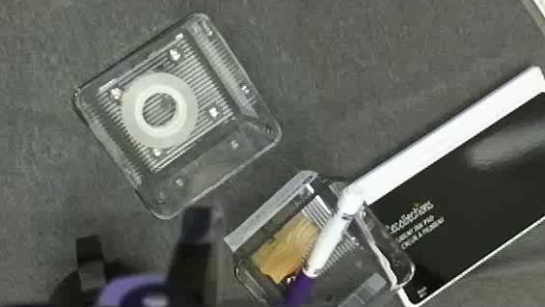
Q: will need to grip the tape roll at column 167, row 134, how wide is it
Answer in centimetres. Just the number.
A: 5.6
